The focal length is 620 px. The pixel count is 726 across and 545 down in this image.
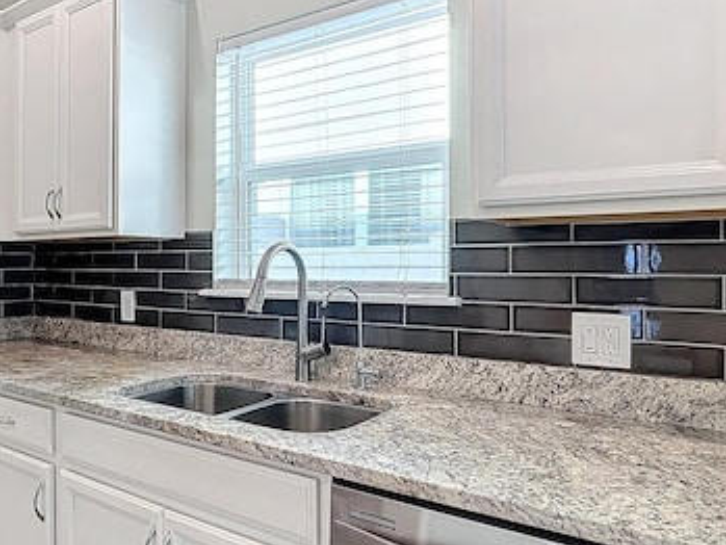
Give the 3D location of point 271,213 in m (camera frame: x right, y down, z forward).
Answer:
(-0.33, -0.21, 2.15)

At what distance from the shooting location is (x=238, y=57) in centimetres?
220

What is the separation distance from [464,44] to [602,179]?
2.22 ft

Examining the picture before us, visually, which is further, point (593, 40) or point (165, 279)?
point (165, 279)

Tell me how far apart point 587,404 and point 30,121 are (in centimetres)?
221

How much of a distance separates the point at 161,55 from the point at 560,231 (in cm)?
152

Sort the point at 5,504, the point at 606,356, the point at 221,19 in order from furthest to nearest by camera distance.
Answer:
the point at 221,19 > the point at 5,504 > the point at 606,356

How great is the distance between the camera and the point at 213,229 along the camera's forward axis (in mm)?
2255

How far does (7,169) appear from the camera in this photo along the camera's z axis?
2.41 m

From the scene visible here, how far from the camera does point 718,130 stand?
116 cm

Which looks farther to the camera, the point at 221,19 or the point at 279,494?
the point at 221,19

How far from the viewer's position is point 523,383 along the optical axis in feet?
5.37

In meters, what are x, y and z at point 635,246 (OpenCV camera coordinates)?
(0.63, -0.06, 1.53)

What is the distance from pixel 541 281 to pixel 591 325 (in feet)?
0.52

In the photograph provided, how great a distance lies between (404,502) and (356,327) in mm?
838

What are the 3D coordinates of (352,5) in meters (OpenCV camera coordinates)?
(-0.04, -0.83, 1.92)

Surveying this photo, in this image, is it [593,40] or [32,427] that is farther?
[32,427]

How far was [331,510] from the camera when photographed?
1198 mm

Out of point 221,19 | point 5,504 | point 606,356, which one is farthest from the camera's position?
point 221,19

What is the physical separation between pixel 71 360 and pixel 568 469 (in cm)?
178

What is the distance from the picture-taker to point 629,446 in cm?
129

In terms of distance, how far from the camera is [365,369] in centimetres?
185

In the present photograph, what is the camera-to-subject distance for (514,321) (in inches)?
65.9
